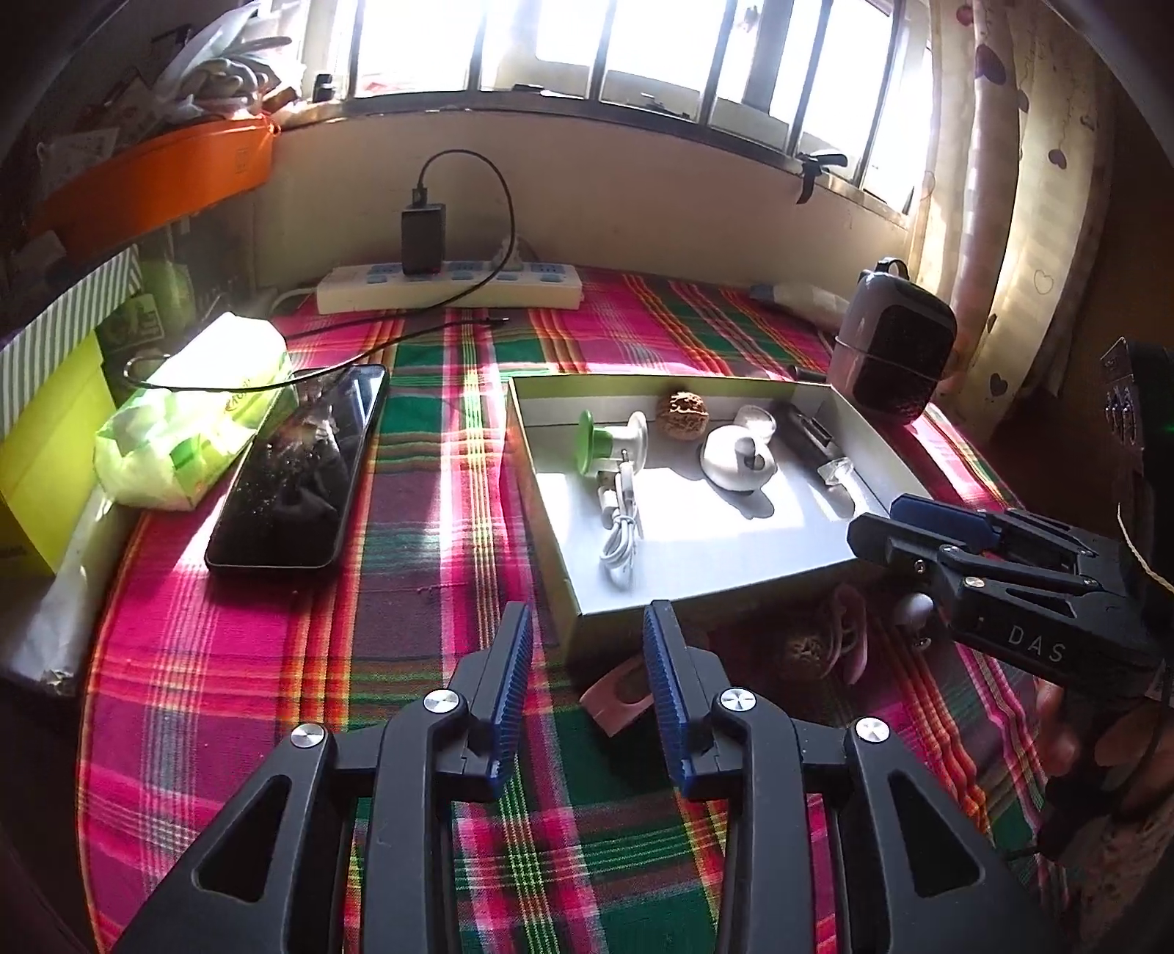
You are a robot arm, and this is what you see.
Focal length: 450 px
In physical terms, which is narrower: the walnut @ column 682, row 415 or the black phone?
walnut
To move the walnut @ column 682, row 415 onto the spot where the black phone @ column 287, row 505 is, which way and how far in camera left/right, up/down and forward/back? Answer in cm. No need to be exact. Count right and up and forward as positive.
(-20, -5, -7)
